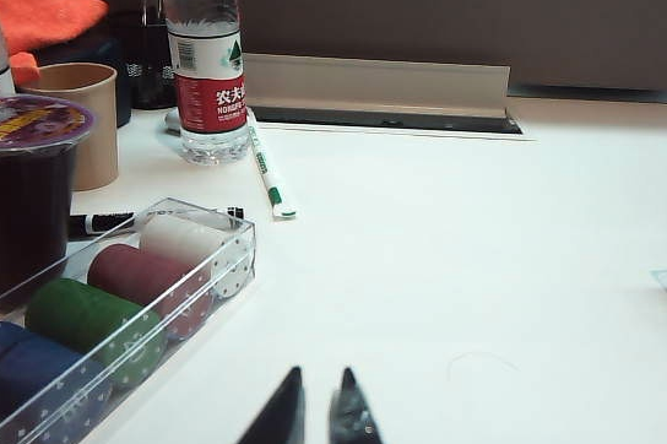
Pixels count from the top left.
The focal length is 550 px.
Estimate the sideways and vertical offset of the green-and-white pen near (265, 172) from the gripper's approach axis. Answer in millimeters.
left by 96 millimeters / down by 175 millimeters
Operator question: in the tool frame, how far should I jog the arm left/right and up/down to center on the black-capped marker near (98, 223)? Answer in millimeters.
left by 197 millimeters / down by 157 millimeters
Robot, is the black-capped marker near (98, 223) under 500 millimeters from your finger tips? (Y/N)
Y
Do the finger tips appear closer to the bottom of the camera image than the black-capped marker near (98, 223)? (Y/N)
Y
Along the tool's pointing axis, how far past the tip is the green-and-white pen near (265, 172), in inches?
15.1 inches
